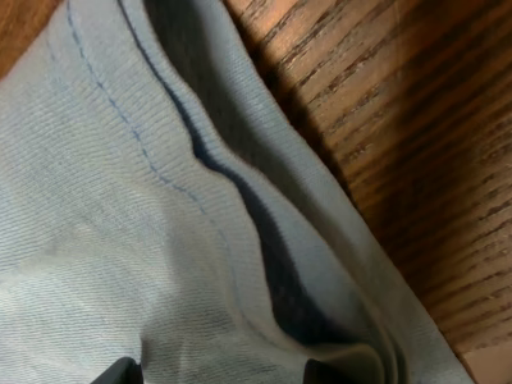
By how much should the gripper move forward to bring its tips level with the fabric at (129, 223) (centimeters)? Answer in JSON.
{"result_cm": 1.2}
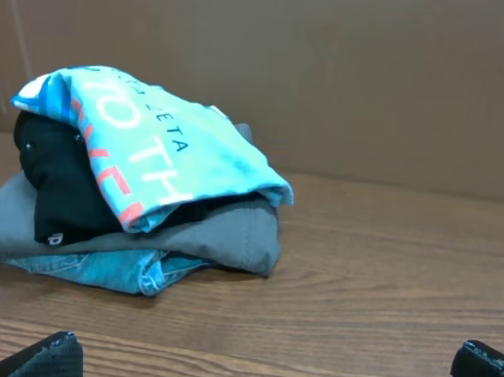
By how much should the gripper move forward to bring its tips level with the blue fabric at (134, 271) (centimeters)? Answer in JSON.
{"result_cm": 19.7}
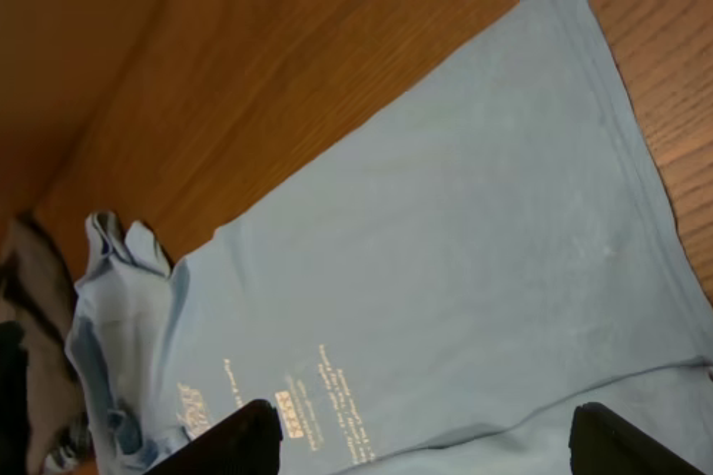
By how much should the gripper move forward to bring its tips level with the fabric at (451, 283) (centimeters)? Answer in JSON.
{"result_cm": 19.6}
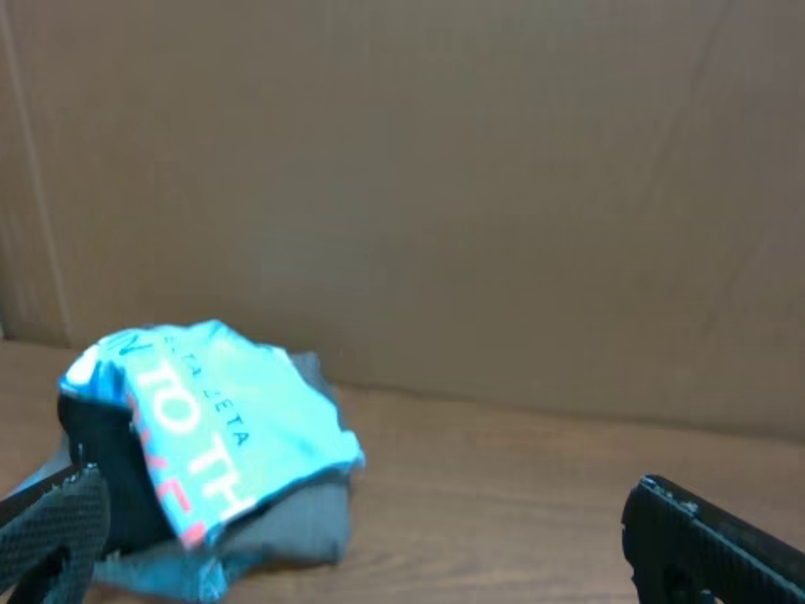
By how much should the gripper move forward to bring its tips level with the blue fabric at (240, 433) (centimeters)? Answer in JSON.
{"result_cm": 29.1}
